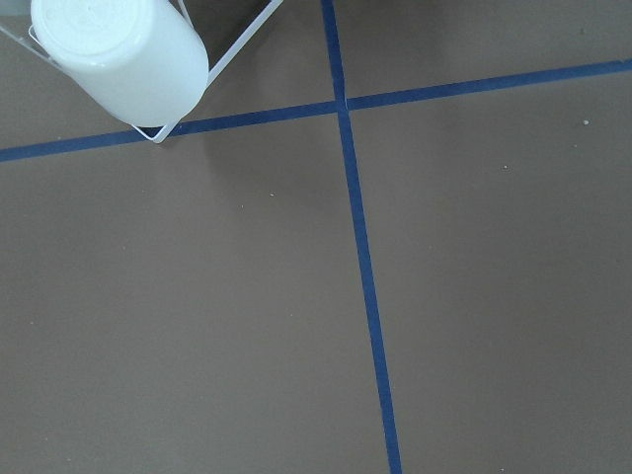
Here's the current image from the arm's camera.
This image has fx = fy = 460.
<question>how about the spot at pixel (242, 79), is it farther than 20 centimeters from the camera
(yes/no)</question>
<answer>yes</answer>
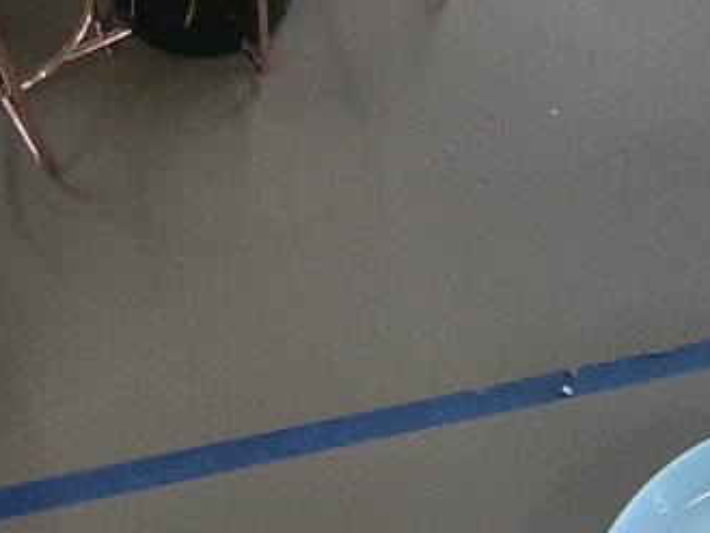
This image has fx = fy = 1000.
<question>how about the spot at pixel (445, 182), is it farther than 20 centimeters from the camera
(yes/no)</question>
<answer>yes</answer>
